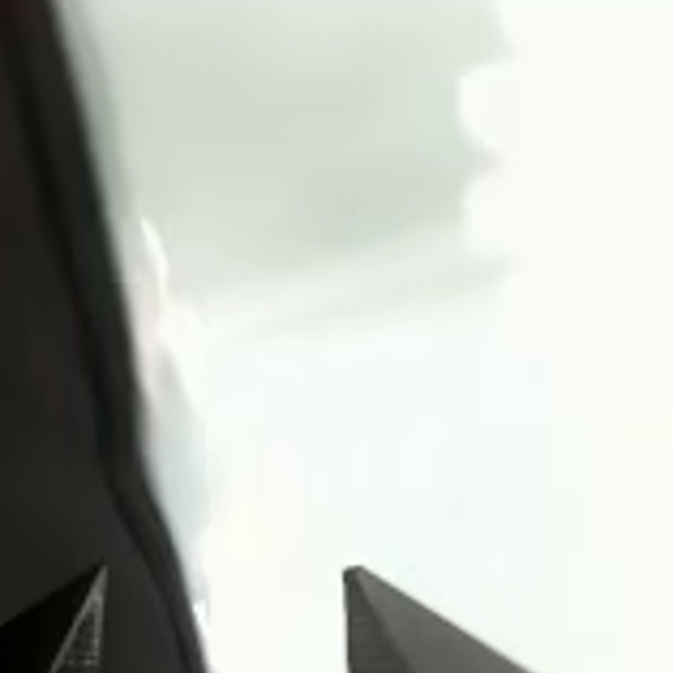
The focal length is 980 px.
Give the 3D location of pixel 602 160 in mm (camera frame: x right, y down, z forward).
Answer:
(48, -32, 190)

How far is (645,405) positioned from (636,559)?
37mm

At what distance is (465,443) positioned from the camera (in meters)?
0.220

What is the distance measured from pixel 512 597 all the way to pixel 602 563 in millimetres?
23

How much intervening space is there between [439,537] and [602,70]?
10.7 centimetres

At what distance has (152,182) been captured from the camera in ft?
0.724

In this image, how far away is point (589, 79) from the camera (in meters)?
0.186

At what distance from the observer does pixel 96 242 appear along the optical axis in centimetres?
23.1

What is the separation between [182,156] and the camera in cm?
21.6

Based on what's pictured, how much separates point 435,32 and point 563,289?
0.055m

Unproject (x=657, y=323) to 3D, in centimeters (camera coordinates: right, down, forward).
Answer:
(6.1, -0.2, 19.7)

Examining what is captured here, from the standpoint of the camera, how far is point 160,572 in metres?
0.265

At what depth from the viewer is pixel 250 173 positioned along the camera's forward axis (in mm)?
212

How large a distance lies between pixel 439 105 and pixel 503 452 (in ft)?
0.246

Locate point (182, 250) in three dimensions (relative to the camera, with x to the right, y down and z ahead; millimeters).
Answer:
(-35, -20, 225)

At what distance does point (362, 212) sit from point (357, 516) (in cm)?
7.5

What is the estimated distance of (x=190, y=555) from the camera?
0.259 meters

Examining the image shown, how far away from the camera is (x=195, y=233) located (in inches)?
8.74
